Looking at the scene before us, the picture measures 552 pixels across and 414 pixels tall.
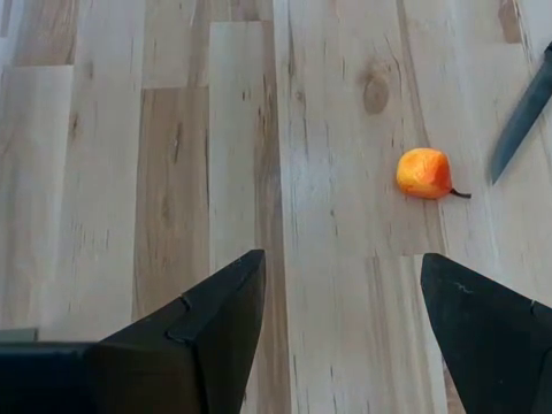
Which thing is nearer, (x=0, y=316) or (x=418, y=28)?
(x=0, y=316)

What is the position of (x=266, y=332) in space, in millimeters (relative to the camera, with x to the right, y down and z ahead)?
(-5, 72, 214)

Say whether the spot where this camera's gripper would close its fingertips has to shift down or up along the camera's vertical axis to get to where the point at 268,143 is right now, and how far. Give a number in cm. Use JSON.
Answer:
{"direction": "up", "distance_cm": 6.1}

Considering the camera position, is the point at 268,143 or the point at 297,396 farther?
the point at 268,143

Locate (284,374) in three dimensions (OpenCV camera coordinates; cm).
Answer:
(0.5, 9.4, 20.8)

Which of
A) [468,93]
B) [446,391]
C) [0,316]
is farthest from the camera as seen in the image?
[468,93]

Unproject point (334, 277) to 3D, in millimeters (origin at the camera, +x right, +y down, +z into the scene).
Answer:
(35, 42, 219)

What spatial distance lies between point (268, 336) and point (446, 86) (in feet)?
0.659

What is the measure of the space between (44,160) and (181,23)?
0.126 metres

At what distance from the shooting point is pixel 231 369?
3.01 inches

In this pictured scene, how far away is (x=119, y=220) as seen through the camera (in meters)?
0.233

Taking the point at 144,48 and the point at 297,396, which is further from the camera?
the point at 144,48

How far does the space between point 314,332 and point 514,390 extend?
157mm

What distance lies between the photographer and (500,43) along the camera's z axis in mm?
252

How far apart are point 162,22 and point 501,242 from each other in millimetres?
268

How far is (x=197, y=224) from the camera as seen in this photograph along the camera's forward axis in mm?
230

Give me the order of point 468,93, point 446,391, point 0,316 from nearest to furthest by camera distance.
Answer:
point 446,391
point 0,316
point 468,93

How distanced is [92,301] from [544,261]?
0.272 m

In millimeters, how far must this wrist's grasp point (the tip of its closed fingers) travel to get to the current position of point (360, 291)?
117

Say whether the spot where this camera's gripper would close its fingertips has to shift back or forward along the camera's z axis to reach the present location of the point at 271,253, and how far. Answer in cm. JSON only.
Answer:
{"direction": "forward", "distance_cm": 11.7}

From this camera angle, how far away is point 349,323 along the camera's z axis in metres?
0.213

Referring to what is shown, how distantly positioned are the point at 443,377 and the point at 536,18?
0.858 feet

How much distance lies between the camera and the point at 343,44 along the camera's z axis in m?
0.256

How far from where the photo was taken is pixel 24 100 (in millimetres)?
254

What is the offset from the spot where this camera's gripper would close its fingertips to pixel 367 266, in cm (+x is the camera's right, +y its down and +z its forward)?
(3.4, 1.5, 11.2)

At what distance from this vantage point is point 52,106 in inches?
9.93

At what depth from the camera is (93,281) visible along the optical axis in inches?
8.86
